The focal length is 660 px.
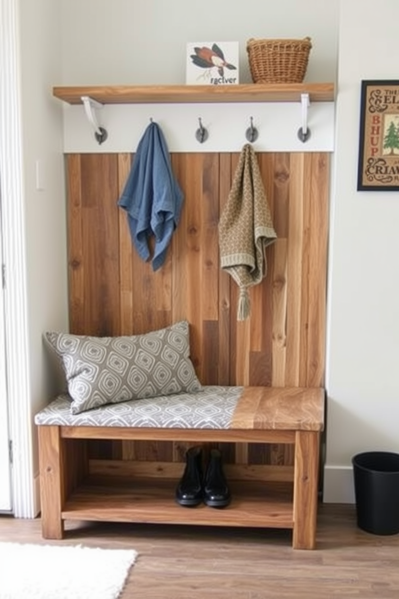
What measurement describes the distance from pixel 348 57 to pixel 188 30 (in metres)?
0.73

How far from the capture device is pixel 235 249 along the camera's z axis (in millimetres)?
2779

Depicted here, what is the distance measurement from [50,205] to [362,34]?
1.48 meters

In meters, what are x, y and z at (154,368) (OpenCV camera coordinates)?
(-0.19, 0.29, 2.80)

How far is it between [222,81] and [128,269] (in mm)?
924

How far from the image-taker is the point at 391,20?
8.66 feet

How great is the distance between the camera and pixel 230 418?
8.30 ft

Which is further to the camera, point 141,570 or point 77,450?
point 77,450

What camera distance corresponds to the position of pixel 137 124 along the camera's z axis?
295 centimetres

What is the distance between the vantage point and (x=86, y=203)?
3043mm

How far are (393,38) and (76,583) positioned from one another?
2.38 meters

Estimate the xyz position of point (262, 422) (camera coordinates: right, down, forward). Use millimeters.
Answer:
(237, 463, 2490)

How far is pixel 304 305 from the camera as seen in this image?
9.71 feet

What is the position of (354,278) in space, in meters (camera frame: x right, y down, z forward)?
(0.65, -0.09, 2.79)

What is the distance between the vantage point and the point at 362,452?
2871 mm

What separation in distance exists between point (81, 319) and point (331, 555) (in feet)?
4.91

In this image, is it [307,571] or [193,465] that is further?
[193,465]

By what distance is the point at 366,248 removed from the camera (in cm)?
277

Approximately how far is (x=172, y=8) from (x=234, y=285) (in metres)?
1.25

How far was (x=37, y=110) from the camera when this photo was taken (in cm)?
272
